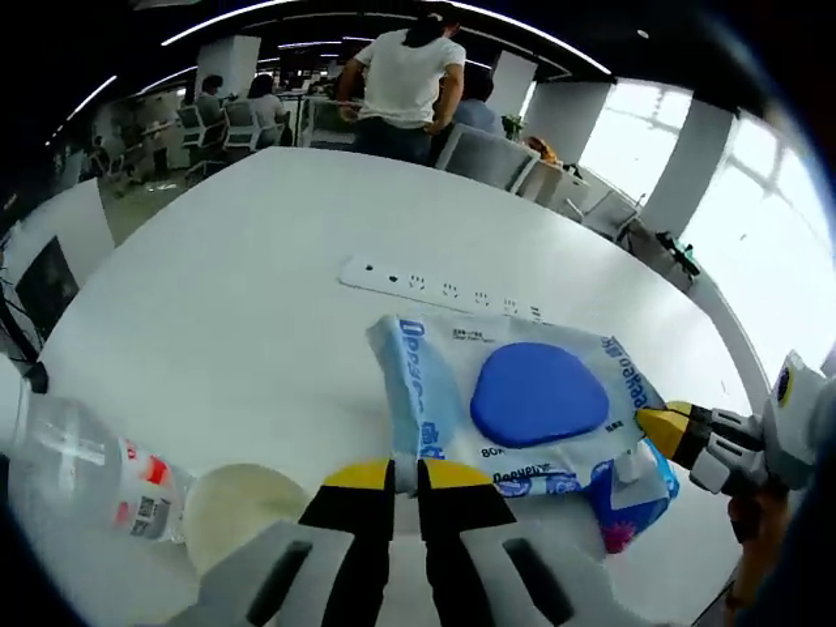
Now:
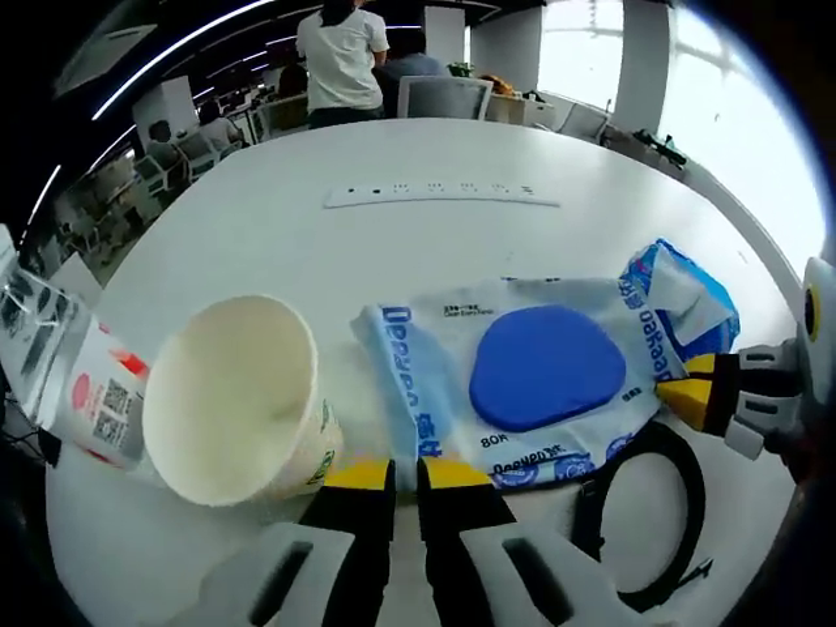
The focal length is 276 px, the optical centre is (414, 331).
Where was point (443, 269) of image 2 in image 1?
hidden
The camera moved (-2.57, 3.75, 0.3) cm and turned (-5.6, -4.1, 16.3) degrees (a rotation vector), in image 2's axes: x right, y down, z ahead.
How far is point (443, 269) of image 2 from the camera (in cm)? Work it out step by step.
Match in image 1: hidden, so can't triangulate
Depth by eye ≈ 22.1 cm
